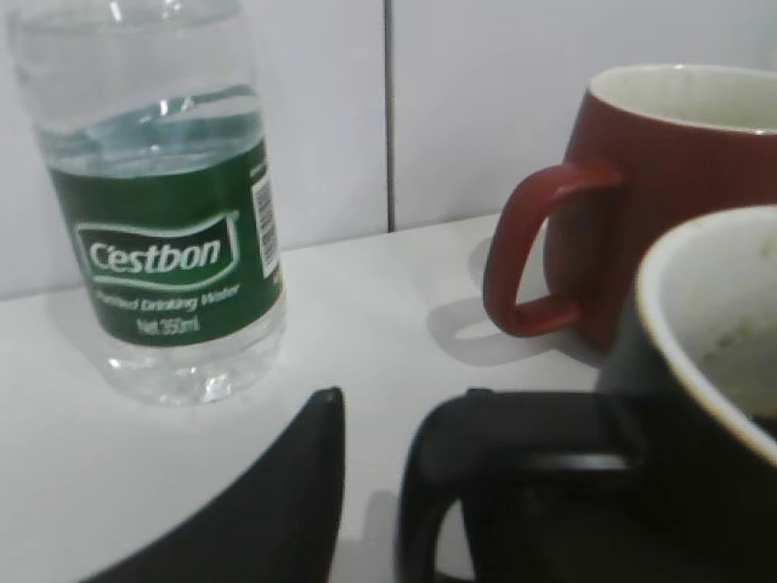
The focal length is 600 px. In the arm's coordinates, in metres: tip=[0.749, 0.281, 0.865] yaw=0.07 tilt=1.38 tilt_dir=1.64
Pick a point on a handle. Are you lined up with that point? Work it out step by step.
Handle: at (425, 486)
Going straight down, the gripper lands at: (403, 572)
Error right in the image ≈ 0.003 m
Error up in the image ≈ -0.028 m, ignoring height (the point only appears above the landing spot because of the viewpoint)
Image right, in the arm's axes = (cos(yaw), sin(yaw)) = (cos(0.07), sin(0.07)) = (0.998, 0.070)
Image up, in the arm's axes = (-sin(yaw), cos(yaw)) = (-0.070, 0.998)
Move = error right × image right + error up × image up = 0.003 × (0.998, 0.070) + (-0.028) × (-0.070, 0.998) = (0.005, -0.028) m
Target = tip + move = (0.749, 0.281) + (0.005, -0.028) = (0.754, 0.253) m
Distance to move = √(0.005² + (-0.028)²) = 0.028 m
Lined up (within 0.02 m)? 0.028 ≥ 0.02, so no
